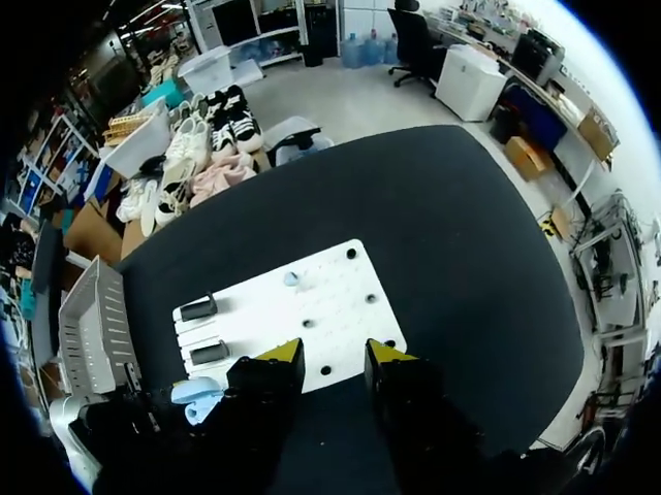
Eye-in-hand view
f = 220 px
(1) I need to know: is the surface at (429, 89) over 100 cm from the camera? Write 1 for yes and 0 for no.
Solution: 1
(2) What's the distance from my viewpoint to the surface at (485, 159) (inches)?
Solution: 13.7 in
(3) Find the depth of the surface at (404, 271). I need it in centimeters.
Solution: 27.8 cm
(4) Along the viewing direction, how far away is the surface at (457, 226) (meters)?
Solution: 0.299 m
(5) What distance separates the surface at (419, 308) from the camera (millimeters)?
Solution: 262 mm
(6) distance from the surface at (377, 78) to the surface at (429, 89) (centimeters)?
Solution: 58.2 cm
